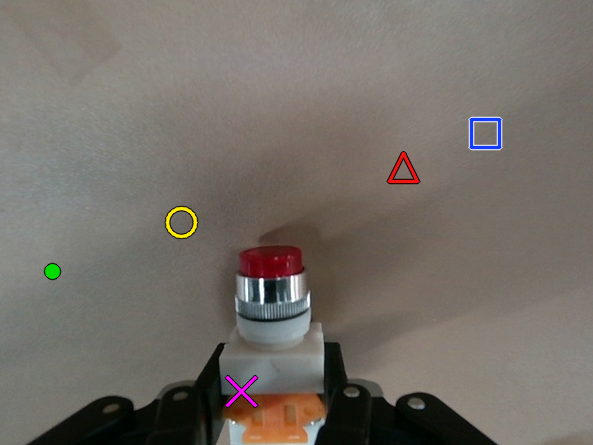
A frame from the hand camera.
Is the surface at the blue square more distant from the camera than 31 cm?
nope
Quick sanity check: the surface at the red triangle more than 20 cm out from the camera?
nope
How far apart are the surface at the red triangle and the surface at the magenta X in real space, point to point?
10.0 cm
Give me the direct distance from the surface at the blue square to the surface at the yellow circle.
11.3 cm
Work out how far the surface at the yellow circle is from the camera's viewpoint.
13.7 cm
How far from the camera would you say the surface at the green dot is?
14.5 cm
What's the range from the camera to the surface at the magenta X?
13.3 cm
